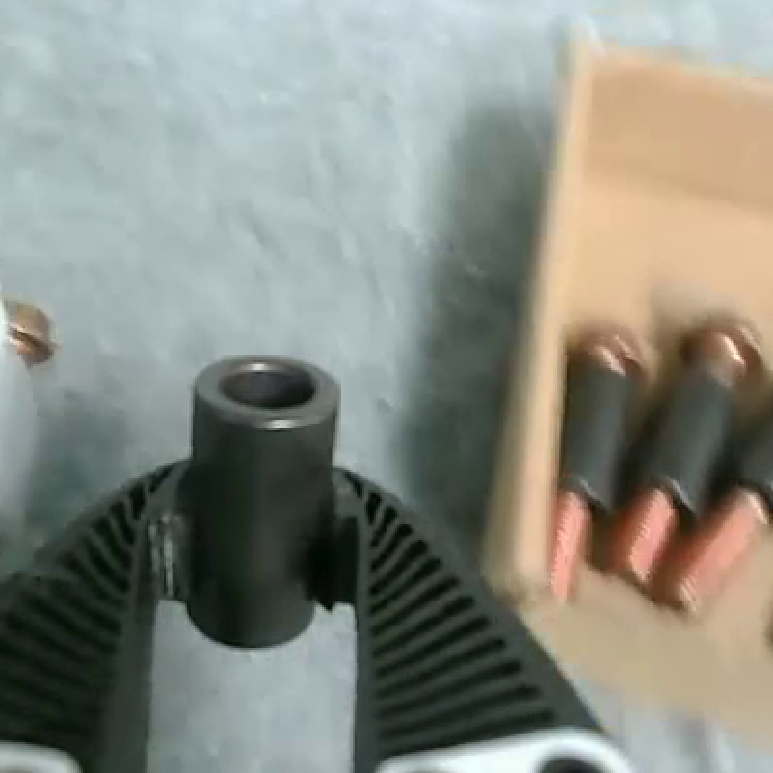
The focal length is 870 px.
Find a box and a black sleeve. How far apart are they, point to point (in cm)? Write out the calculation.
Box: at (666, 151), depth: about 24.7 cm
Black sleeve: at (263, 486), depth: about 10.6 cm
Difference across the image: about 12.8 cm
Depth difference = 24.7 - 10.6 = 14.1 cm
Straight-line distance = sqrt(difference across the image^2 + depth difference^2) = sqrt(12.8^2 + 14.1^2) = 19.0 cm
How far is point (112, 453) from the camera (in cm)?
19.9
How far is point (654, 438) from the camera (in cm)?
19.5
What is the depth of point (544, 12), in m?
0.310
